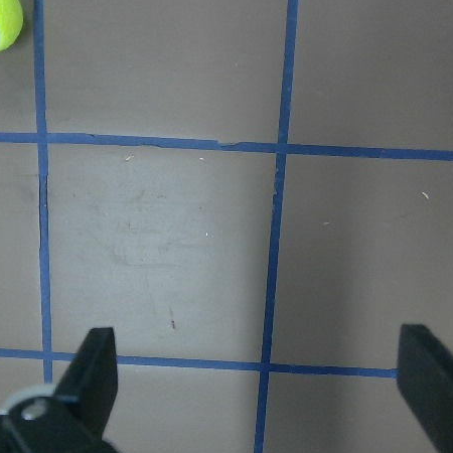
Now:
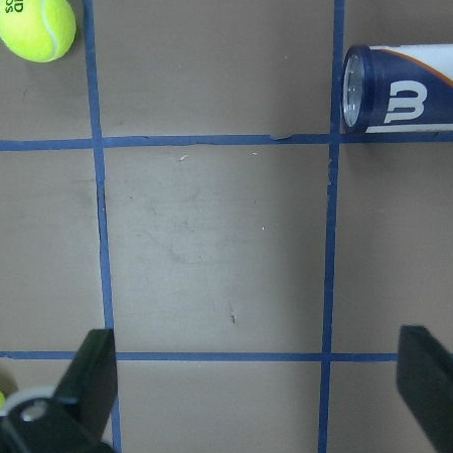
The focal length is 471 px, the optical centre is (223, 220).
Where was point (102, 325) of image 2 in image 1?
[39, 324]
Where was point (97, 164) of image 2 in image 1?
[40, 159]
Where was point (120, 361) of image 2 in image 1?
[60, 362]
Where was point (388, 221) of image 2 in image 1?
[331, 234]
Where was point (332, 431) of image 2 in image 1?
[268, 442]
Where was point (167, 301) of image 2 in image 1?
[107, 303]
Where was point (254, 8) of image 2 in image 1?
[206, 12]
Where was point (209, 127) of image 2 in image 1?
[157, 129]
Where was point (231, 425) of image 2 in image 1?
[166, 431]
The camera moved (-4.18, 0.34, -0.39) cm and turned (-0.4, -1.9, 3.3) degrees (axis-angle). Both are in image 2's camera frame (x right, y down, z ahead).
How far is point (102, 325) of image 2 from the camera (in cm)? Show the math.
Same point in image 1: (39, 324)
Lens distortion: small
Corrected for the turn = (39, 324) rotated by (0.4, 1.9, -3.3) degrees = (63, 329)
Parallax in x = 63 − 102 = -39 px
Pixels from centre = 63 − 223 = -160 px
Depth = (focal length × move right − pixels from centre × move ahead) ÷ parallax = (471 × (-4.18) − (-160) × (-0.39)) ÷ (-39) = (-1968.78 − 62.4) ÷ (-39) = -2031.18 ÷ (-39) = 52.1 cm
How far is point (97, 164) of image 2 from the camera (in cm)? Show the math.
Same point in image 1: (40, 159)
Lens distortion: small
Corrected for the turn = (40, 159) rotated by (0.4, 1.9, -3.3) degrees = (54, 166)
Parallax in x = 54 − 97 = -43 px
Pixels from centre = 54 − 223 = -169 px
Depth = (focal length × move right − pixels from centre × move ahead) ÷ parallax = (471 × (-4.18) − (-169) × (-0.39)) ÷ (-43) = (-1968.78 − 65.91) ÷ (-43) = -2034.69 ÷ (-43) = 47.3 cm
